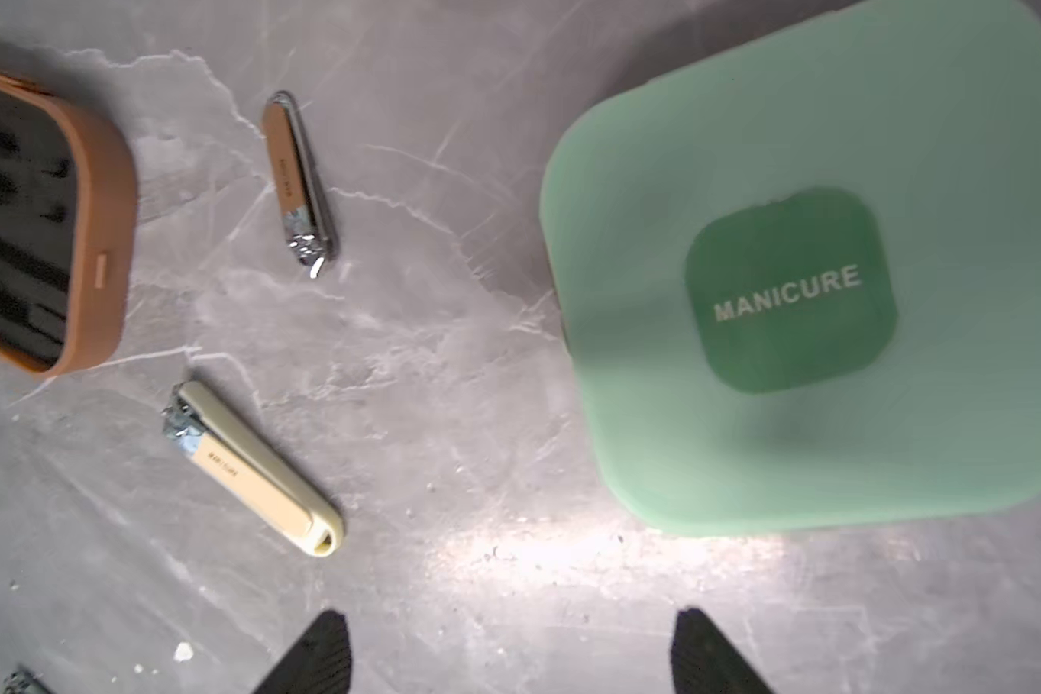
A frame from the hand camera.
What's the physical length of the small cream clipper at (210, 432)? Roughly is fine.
About 9 centimeters

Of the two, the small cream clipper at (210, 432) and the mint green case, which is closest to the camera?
The mint green case

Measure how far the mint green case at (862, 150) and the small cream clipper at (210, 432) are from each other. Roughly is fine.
About 22 centimeters

